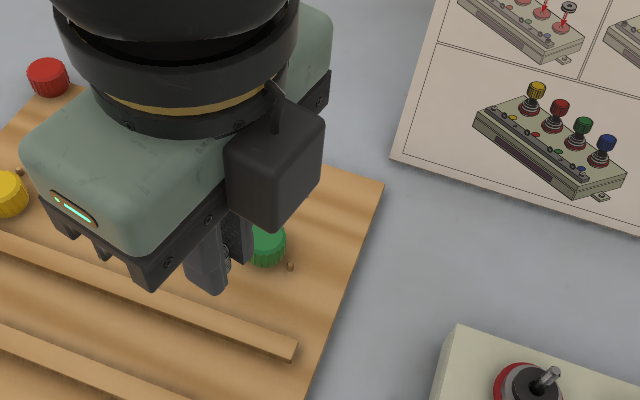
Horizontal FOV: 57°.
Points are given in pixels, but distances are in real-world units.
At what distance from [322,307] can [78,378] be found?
15.0 cm

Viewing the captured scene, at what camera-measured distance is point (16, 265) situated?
38.7cm

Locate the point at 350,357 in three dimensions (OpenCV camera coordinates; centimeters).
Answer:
(1.9, 10.0, 37.4)

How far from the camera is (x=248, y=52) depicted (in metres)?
0.157

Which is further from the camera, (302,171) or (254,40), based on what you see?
(302,171)

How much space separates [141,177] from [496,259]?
314 millimetres

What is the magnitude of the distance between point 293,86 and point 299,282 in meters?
0.204

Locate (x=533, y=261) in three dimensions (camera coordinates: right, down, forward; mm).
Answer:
(153, 44, 423)

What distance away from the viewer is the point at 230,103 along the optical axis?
0.558 feet

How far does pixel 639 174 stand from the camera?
420mm

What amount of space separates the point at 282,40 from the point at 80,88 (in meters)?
0.372

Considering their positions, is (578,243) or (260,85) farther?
(578,243)

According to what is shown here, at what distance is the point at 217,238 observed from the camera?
0.837 feet

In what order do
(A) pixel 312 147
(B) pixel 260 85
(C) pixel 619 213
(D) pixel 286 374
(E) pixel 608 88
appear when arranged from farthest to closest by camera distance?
(C) pixel 619 213 > (E) pixel 608 88 > (D) pixel 286 374 > (A) pixel 312 147 > (B) pixel 260 85

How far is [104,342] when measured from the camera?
14.18 inches

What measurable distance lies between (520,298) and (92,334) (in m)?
0.281

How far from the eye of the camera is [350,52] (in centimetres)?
54.3

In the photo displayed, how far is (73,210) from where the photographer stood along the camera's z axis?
6.97 inches

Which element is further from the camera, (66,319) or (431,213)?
(431,213)

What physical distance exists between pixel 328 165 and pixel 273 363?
160 mm

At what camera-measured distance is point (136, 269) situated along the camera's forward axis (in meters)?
0.188

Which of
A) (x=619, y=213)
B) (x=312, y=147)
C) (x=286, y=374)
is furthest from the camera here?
(x=619, y=213)

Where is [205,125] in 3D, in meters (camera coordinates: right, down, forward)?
(-0.033, -0.022, 0.172)
